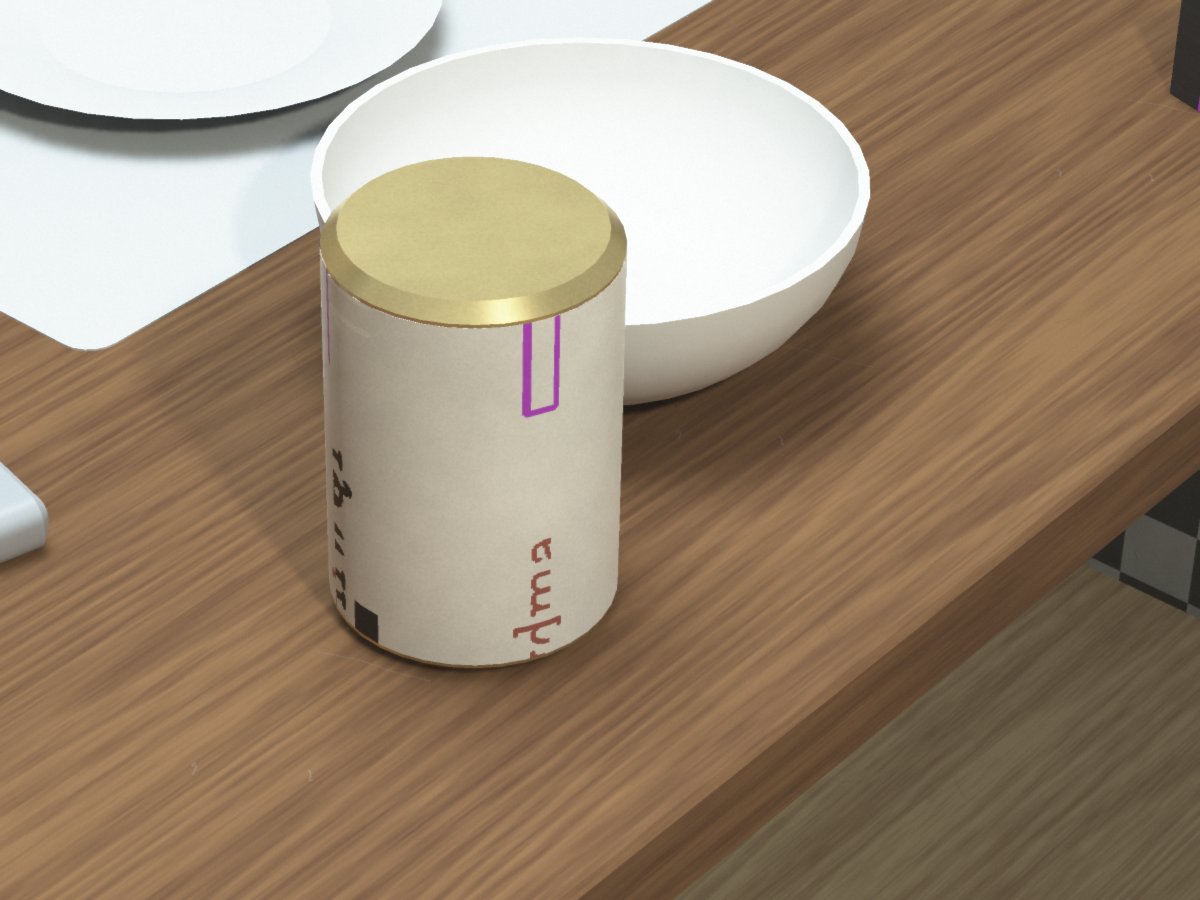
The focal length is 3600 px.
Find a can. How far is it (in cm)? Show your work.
Location: (473, 410)
Endpoints: (470, 156), (485, 669)
Span in pixels = √((485 - 470)² + (669 - 156)²) = 513 px
Physical span ≈ 12.7 cm
Depth = focal length · physical span / span in pixels = 3600 · 12.7 / 513 = 89.1 cm
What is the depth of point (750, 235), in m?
1.043
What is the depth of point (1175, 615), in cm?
239.4
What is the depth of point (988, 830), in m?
2.213
